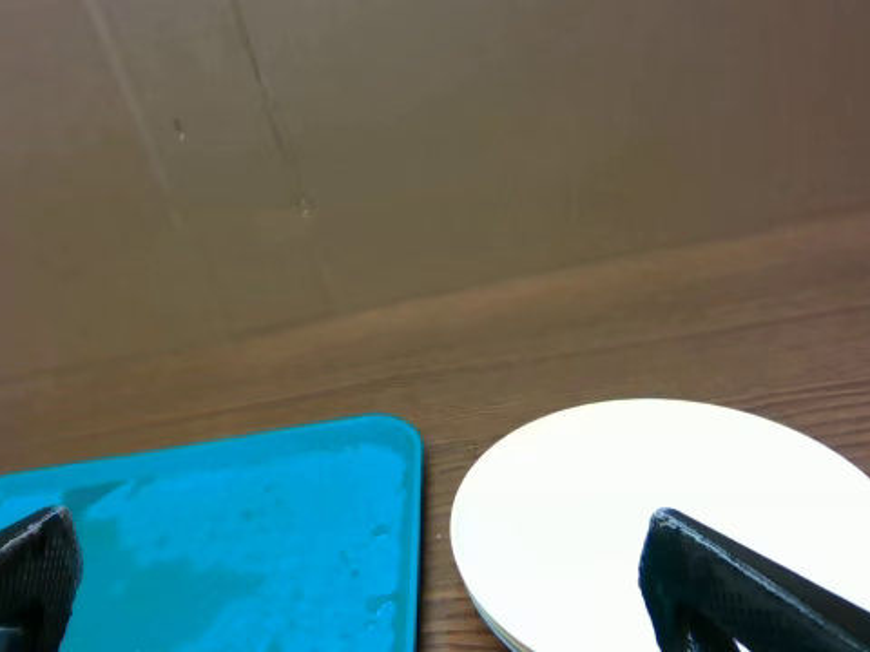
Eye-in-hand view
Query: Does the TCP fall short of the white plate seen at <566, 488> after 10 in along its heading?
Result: no
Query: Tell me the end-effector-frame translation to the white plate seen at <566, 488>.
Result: Move 0.115 m right, 0.147 m down and 0.187 m forward.
